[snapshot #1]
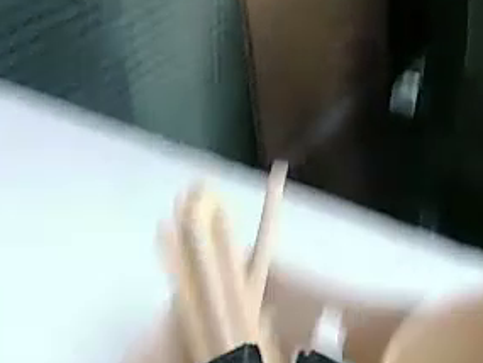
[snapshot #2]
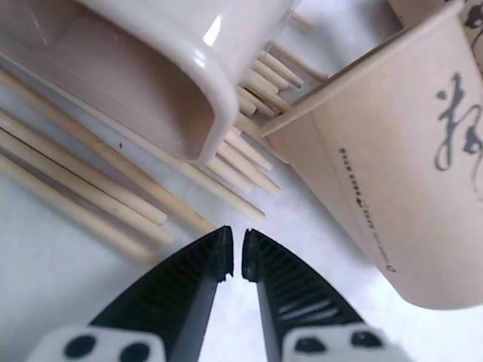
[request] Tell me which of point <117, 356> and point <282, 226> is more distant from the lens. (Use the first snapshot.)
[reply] point <282, 226>
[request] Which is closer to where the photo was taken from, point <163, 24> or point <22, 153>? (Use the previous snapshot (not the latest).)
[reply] point <22, 153>
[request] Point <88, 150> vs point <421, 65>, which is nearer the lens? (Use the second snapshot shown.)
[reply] point <421, 65>
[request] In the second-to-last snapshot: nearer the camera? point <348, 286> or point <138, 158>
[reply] point <348, 286>
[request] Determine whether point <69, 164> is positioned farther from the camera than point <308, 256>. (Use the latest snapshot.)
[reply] nope
